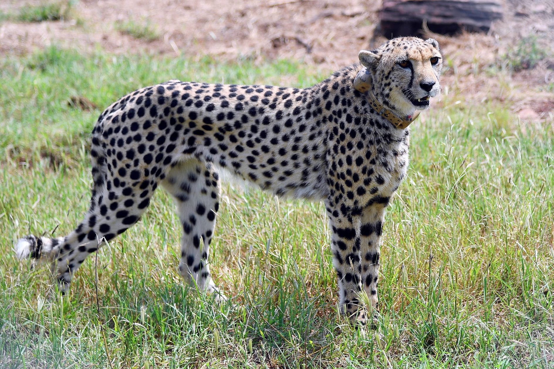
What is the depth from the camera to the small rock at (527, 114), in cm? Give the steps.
Edge pixels: (517, 114), (539, 116)
True span across the line of sight ≈ 22.3 cm
Span in pixels = √((539 - 517)² + (116 - 114)²) = 22 px
Focal length ≈ 1210 px
Distance from the camera = focal length × true span / span in pixels = 1210 × 22.3 / 22 = 1226.5 cm
